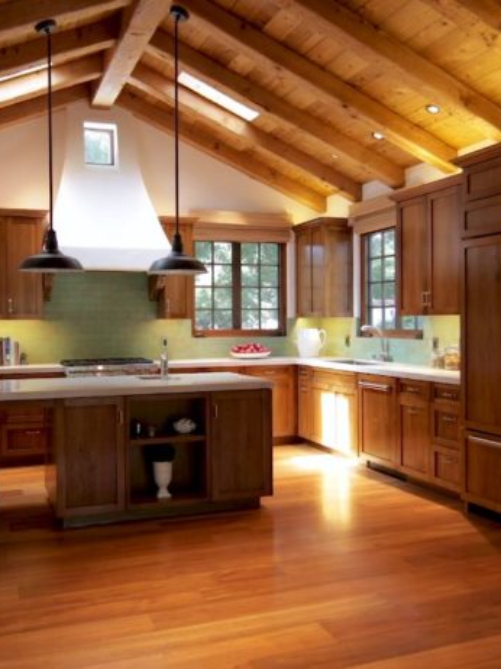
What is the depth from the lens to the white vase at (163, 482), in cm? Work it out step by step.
Edges: (162, 461), (162, 499)
Real size parallel to the image plane ≈ 26.8 cm
Size in the image = 499 - 461 = 38 px
Focal length ≈ 670 px
Distance from the camera = focal length · real size / size in the image = 670 · 26.8 / 38 = 472.5 cm
